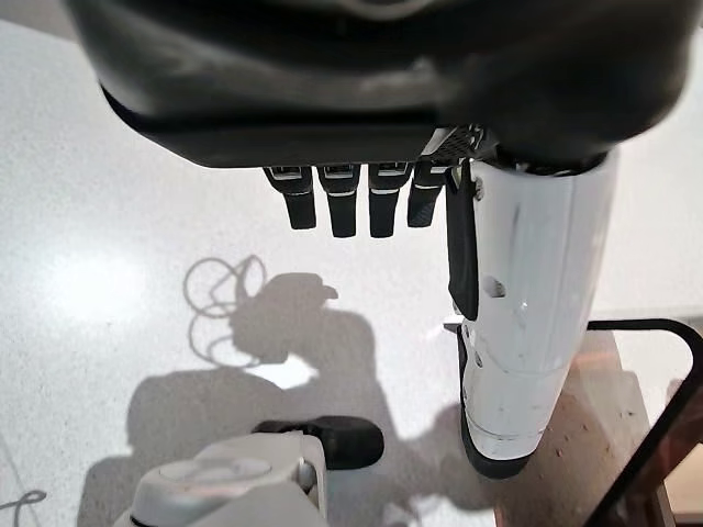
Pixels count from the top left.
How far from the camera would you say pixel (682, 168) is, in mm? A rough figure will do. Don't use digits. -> eight hundred fifteen millimetres
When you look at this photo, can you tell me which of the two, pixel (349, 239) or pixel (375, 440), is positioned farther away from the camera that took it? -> pixel (349, 239)
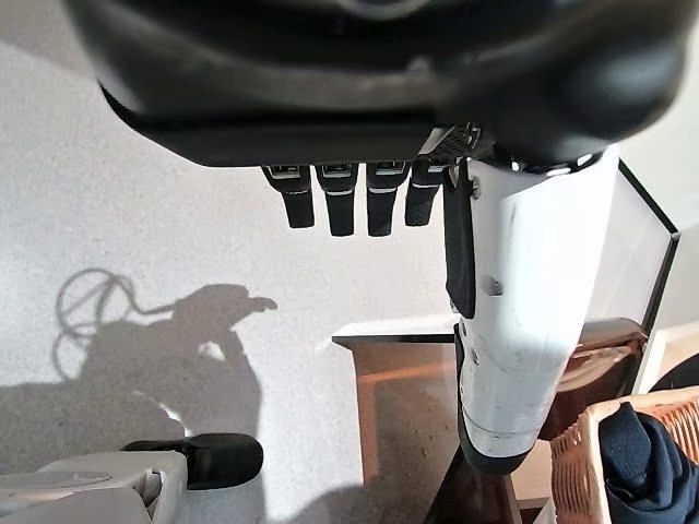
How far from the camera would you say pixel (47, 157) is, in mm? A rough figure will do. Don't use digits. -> five hundred thirty-three millimetres
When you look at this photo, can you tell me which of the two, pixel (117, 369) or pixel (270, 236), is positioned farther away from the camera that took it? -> pixel (270, 236)
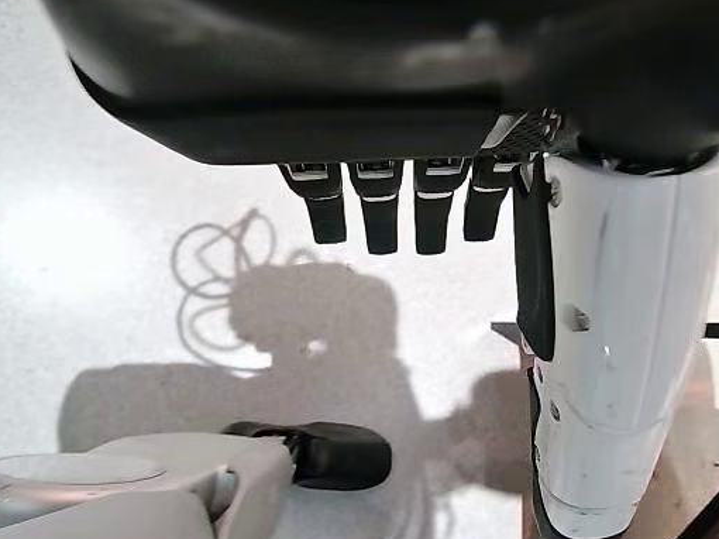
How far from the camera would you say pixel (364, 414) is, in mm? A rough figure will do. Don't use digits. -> five hundred eight millimetres
